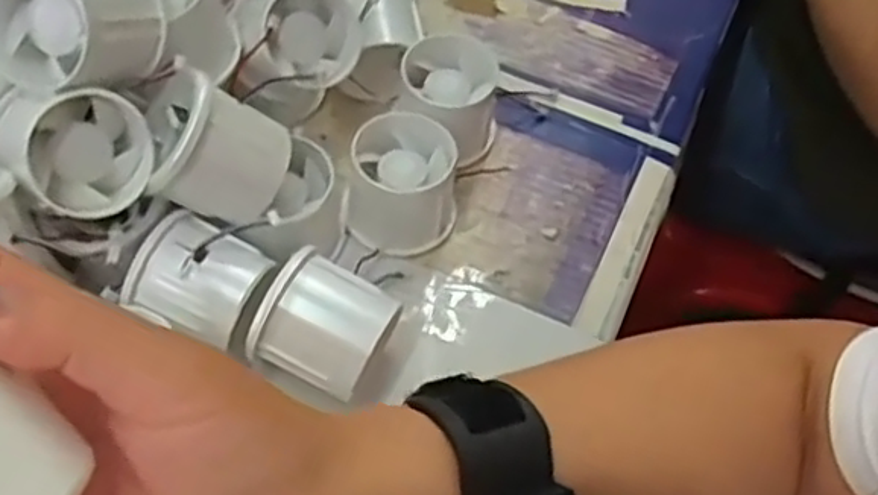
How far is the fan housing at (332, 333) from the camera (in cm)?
39.3
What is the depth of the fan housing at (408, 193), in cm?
43.5
